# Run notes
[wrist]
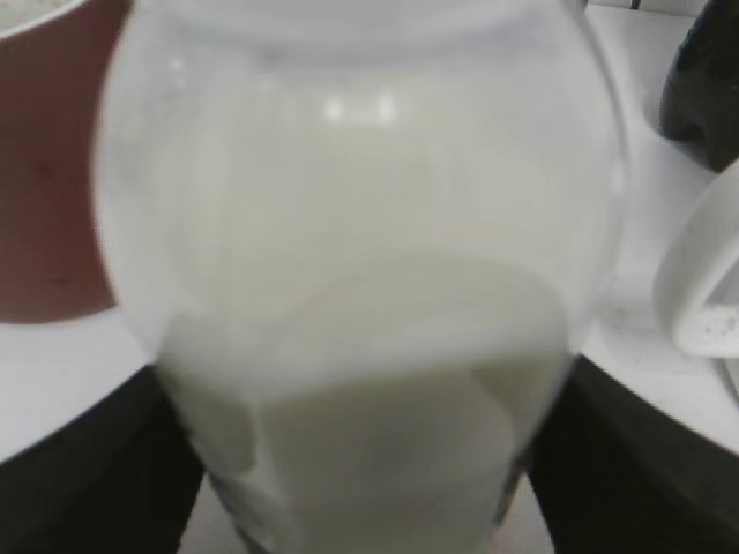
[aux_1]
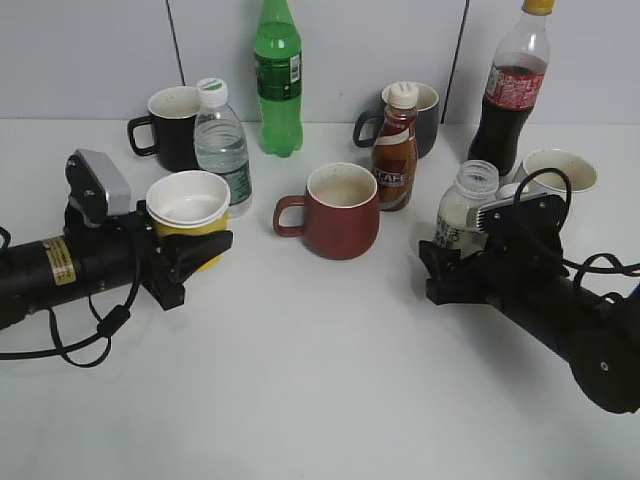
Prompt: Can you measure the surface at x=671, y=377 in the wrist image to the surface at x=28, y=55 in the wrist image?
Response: roughly 16.9 centimetres

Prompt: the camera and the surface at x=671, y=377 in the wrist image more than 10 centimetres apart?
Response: Yes

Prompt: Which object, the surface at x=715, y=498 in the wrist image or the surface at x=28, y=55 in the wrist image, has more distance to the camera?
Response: The surface at x=28, y=55 in the wrist image is the more distant one.

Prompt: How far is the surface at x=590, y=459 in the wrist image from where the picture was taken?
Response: It's 8.7 centimetres away.

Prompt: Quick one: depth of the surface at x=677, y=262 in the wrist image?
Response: Close to 11.8 centimetres.

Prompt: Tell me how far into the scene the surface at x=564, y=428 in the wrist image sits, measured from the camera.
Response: 9.5 centimetres from the camera.

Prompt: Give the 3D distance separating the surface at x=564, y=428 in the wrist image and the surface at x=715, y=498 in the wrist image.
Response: I get 3.2 centimetres.

